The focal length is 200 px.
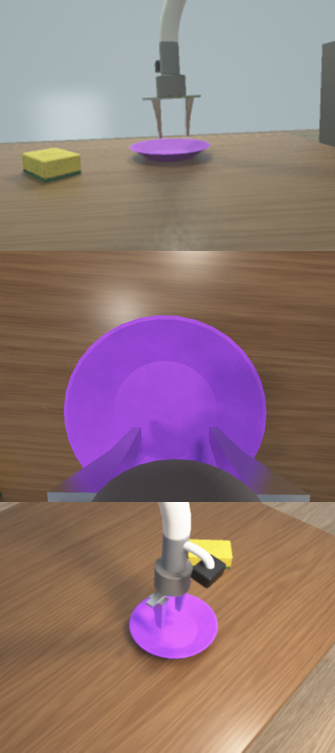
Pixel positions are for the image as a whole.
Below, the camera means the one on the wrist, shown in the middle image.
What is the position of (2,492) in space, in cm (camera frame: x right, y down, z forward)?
(-17.8, 12.5, 21.1)

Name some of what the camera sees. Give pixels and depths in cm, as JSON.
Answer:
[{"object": "plate", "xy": [164, 392], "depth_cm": 18.6}]

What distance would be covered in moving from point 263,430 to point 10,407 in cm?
24.1

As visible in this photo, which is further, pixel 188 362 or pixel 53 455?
pixel 53 455

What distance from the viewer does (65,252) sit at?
170 mm

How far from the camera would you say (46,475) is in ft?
0.677

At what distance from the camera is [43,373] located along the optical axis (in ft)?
0.618

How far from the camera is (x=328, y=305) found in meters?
0.175

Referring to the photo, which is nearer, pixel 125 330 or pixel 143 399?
pixel 125 330

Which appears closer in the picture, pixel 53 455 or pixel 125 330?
pixel 125 330

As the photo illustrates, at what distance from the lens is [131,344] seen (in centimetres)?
16.8

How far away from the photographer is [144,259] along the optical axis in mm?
170

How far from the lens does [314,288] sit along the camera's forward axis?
0.173 metres

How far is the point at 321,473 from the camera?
0.202 m

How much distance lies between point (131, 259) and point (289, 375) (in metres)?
0.180

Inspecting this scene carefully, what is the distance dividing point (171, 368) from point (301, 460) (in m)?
0.164

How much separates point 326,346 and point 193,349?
12.5cm

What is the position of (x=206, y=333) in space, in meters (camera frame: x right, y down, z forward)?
(0.032, -0.035, 0.159)
